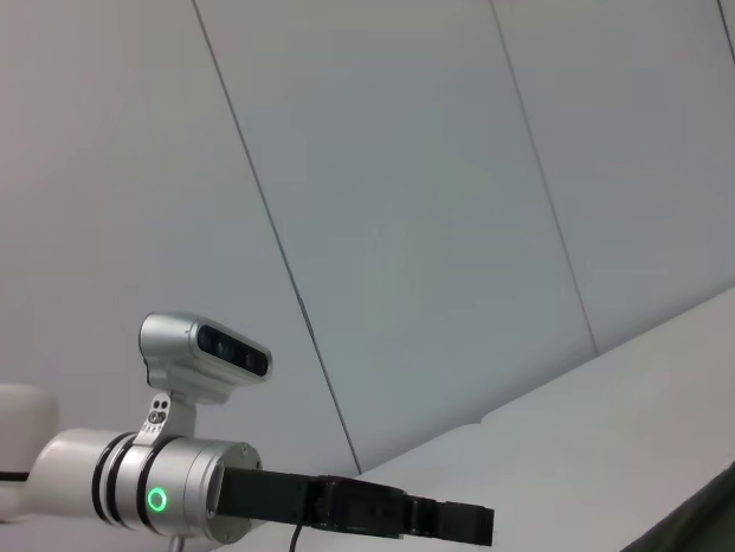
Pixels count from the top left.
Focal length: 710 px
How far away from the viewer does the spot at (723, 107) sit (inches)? Roughly 43.4 in from the viewpoint.
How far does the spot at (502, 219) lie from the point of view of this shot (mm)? I'd estimate 974 mm.
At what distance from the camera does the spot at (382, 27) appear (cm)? It's roughly 90.5 cm from the lens.
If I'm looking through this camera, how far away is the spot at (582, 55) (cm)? Around 101.5 cm.
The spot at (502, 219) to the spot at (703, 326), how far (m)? Just about 0.307 m.
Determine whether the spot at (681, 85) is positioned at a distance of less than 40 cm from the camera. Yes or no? No.
